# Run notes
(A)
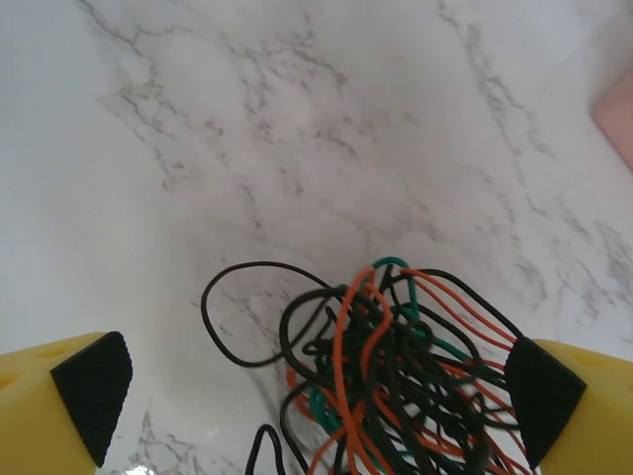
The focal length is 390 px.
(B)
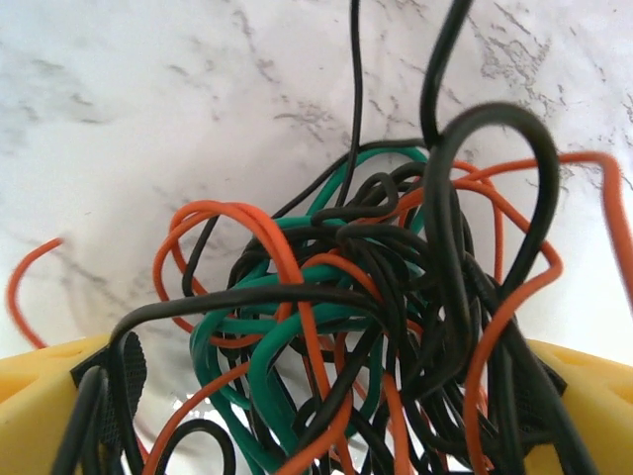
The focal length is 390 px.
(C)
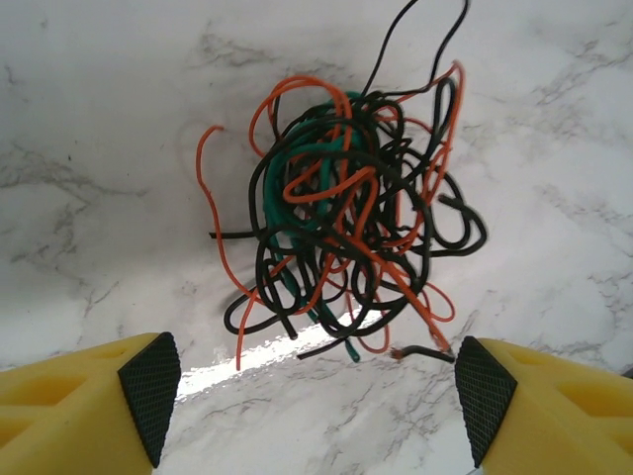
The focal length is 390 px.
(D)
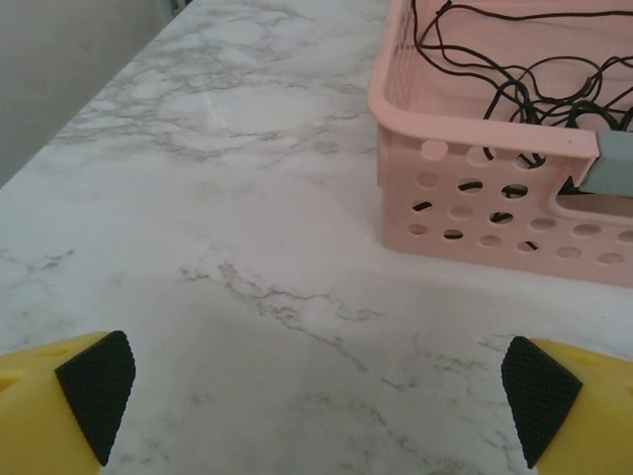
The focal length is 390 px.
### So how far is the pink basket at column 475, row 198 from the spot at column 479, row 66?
6.9 inches

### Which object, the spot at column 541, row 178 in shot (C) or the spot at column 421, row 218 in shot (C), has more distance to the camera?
the spot at column 541, row 178 in shot (C)

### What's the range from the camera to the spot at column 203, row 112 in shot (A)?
6.3 inches

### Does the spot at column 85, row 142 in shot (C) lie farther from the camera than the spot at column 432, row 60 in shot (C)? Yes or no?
no

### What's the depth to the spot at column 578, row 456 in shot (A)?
2.8 inches

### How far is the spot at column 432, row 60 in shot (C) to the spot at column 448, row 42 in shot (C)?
0.6 inches

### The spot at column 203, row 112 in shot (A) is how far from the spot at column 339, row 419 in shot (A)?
5.3 inches

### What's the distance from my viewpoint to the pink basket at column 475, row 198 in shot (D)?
5.4 inches

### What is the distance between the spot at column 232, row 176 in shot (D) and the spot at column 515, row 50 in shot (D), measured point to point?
8.7 inches

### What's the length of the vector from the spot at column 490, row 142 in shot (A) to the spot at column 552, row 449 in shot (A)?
5.9 inches

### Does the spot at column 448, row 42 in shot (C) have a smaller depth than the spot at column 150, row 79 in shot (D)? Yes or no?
yes

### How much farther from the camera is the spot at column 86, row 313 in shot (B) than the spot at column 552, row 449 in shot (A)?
0.8 inches

